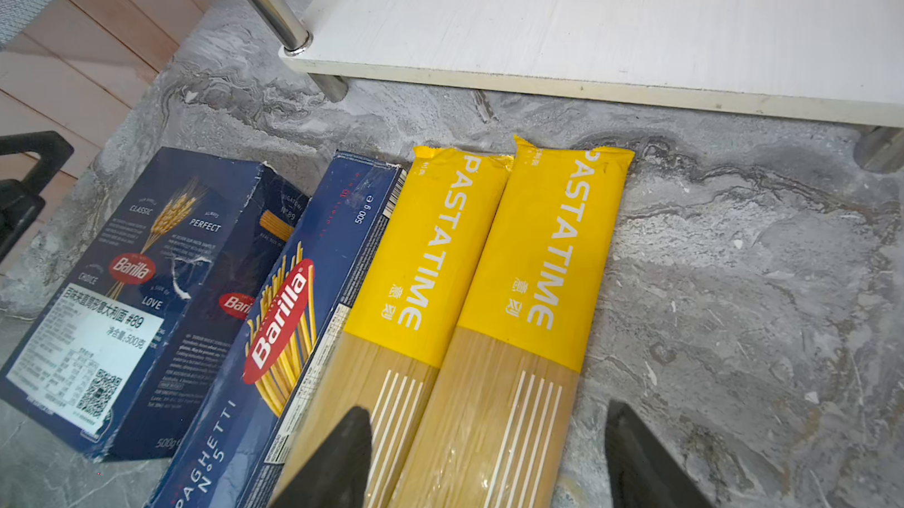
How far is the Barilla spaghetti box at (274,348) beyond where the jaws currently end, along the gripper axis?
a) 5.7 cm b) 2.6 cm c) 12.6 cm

c

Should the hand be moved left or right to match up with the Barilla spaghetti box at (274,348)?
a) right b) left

b

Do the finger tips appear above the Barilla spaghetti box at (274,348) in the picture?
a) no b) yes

a

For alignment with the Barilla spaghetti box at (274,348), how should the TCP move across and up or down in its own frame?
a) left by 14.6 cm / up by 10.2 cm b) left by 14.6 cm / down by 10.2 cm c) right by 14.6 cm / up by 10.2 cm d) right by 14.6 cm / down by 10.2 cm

b

